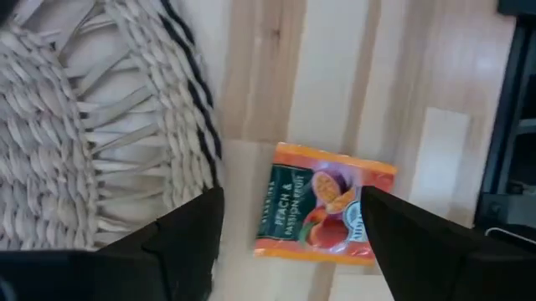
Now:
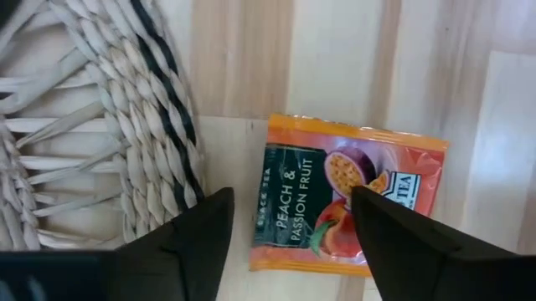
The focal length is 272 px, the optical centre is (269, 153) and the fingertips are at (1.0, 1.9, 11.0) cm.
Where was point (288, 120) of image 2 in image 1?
[289, 147]
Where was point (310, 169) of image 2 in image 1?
[302, 182]
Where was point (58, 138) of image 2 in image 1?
[122, 148]
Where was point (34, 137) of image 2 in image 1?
[106, 146]
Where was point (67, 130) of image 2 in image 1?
[129, 143]
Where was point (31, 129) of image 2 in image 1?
[104, 140]
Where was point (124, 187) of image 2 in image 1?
[166, 188]
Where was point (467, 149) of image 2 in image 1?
[410, 172]
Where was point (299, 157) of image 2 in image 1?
[294, 174]
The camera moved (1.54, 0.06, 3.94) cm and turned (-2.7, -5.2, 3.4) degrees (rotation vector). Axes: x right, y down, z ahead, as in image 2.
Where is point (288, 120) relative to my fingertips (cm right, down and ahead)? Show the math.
In image 1: (289, 147)
Lens distortion: small
With the camera's turn undone = (289, 147) rotated by (2.7, 5.2, -3.4) degrees = (313, 132)
Disparity in x = 313 - 288 = 25 px
Pixels from centre = 313 - 269 = 44 px
Depth = (focal length · move right - pixels from centre · move ahead) / disparity = (272 · 1.54 - 44 · 3.94) / 25 = (418.88 - 173.36) / 25 = 245.52 / 25 = 9.8 cm
Right of the camera = (x - centre x) · depth / focal length = (288 - 269) · 9.8 / 272 = 0.7 cm
Down from the camera = (y - centre y) · depth / focal length = (120 - 153) · 9.8 / 272 = -1.2 cm
Offset = (right, down, depth) - fingertips = (0.7, -1.2, 9.8) - (1.0, 1.9, 11.0) = (-0.3, -3.1, -1.2) cm
Would the fingertips close on that exact spot? no
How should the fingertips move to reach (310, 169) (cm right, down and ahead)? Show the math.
In image 1: (302, 182)
Lens distortion: small
With the camera's turn undone = (302, 182) rotated by (2.7, 5.2, -3.4) degrees = (329, 167)
Disparity in x = 329 - 310 = 19 px
Pixels from centre = 329 - 269 = 60 px
Depth = (focal length · move right - pixels from centre · move ahead) / disparity = (272 · 1.54 - 60 · 3.94) / 19 = (418.88 - 236.4) / 19 = 182.48 / 19 = 9.6 cm
Right of the camera = (x - centre x) · depth / focal length = (310 - 269) · 9.6 / 272 = 1.4 cm
Down from the camera = (y - centre y) · depth / focal length = (169 - 153) · 9.6 / 272 = 0.6 cm
Offset = (right, down, depth) - fingertips = (1.4, 0.6, 9.6) - (1.0, 1.9, 11.0) = (0.4, -1.3, -1.4) cm
Would the fingertips close on that exact spot? maybe
